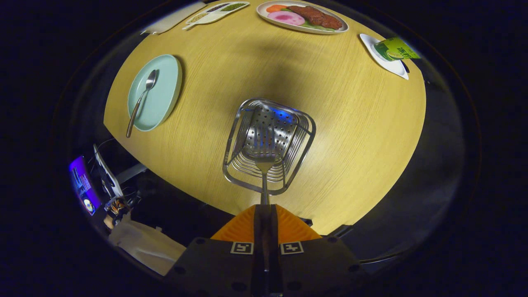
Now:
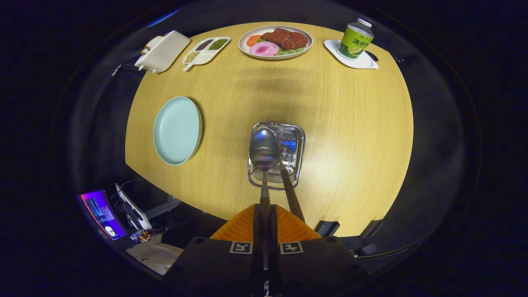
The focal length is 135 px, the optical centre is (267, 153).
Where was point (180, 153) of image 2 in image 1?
[152, 117]
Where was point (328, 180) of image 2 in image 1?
[314, 178]
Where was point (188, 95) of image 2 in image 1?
[176, 53]
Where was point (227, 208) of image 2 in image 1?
[198, 186]
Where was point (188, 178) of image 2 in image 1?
[159, 149]
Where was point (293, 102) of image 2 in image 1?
[303, 80]
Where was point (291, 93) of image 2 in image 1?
[303, 70]
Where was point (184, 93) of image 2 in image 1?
[173, 51]
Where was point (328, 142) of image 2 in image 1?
[329, 138]
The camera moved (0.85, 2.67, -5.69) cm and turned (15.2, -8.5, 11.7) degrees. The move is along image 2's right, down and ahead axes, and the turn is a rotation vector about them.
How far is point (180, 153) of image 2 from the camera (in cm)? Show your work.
Same point in image 1: (152, 117)
Lens distortion: too large to triangulate
Depth by eye ≈ 32.0 cm
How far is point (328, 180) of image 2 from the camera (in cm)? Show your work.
Same point in image 1: (314, 178)
Lens distortion: too large to triangulate
Depth by eye ≈ 26.3 cm
